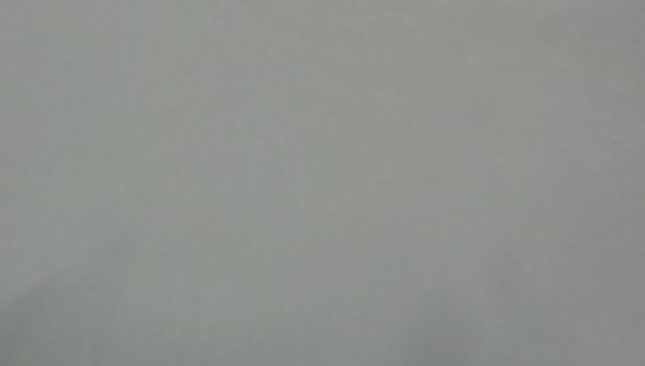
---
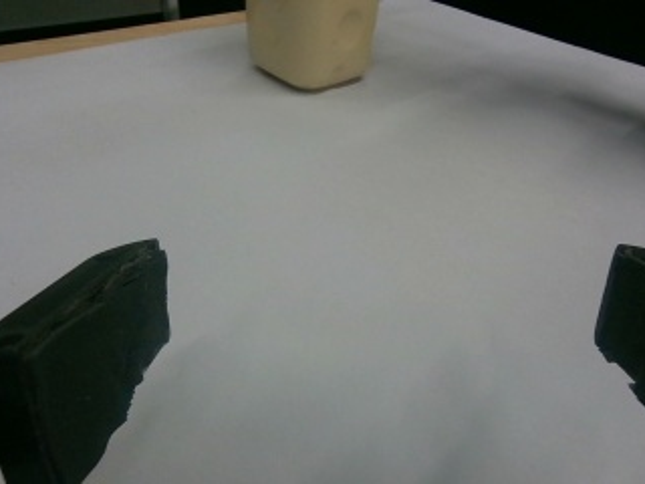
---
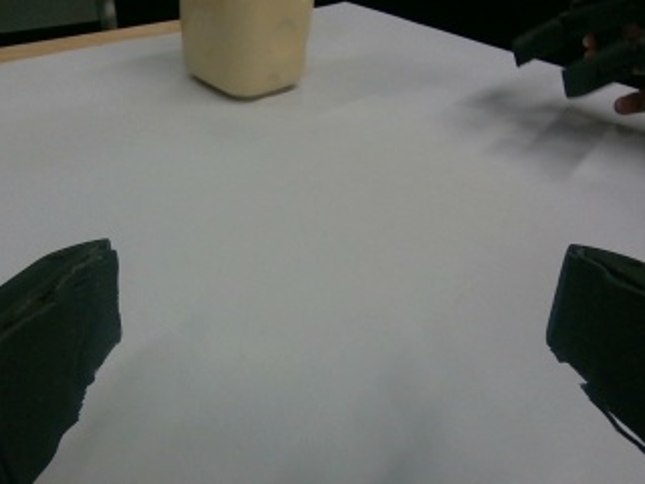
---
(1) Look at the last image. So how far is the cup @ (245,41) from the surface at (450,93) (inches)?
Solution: 8.2
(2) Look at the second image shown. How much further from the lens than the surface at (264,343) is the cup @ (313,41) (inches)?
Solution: 5.8
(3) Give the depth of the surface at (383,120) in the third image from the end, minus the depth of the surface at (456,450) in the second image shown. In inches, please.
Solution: 3.6
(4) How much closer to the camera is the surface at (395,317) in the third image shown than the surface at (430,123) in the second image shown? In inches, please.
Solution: 5.0
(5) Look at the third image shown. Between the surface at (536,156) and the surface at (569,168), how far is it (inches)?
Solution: 0.9
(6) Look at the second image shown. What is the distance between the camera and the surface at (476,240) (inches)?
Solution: 9.0
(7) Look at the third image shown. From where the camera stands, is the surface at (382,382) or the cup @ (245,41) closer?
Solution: surface at (382,382)
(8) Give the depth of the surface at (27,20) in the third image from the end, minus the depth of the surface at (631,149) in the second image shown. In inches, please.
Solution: -3.2
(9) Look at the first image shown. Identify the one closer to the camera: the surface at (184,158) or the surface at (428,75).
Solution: surface at (184,158)
